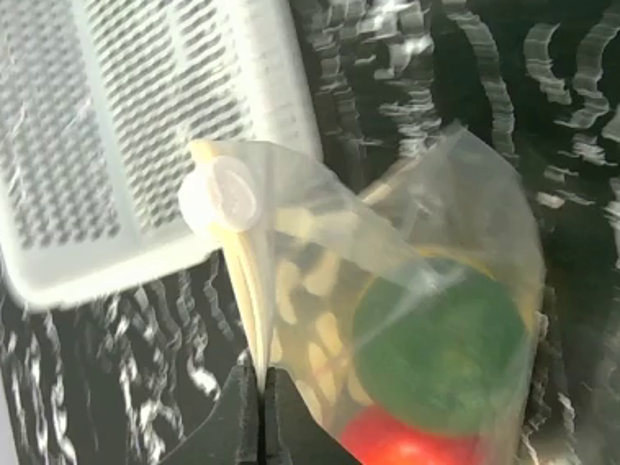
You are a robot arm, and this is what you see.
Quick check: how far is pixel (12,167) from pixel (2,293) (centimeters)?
roughly 23.9 cm
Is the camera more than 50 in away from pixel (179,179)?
no
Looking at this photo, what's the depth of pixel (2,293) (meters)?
roughly 0.659 m
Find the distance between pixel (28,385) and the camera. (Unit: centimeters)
roughly 64.3 cm
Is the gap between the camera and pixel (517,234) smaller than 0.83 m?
yes
